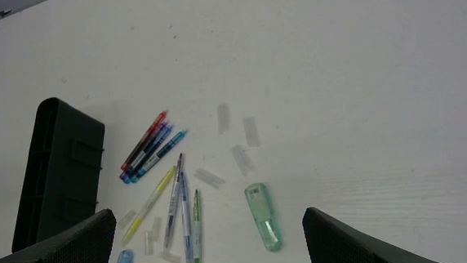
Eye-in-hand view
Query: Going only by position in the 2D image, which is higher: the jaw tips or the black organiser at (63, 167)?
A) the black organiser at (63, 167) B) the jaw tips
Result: A)
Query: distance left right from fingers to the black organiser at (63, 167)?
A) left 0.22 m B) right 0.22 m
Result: A)
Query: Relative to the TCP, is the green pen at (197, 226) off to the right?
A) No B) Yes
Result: A)
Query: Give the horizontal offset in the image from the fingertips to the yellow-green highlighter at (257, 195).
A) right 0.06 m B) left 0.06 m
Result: A)
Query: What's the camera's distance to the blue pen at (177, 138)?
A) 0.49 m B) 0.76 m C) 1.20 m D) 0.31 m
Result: A)
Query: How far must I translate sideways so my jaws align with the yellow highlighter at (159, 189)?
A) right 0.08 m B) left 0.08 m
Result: B)
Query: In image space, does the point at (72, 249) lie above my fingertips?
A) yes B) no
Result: B)
